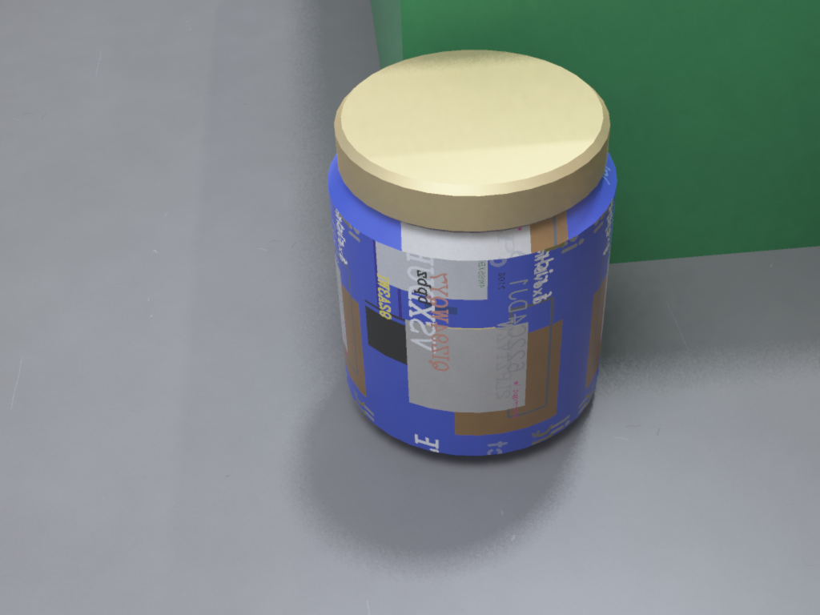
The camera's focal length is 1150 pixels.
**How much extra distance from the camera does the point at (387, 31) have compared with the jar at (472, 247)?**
150 mm

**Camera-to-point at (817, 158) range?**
401 mm

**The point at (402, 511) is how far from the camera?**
336 mm

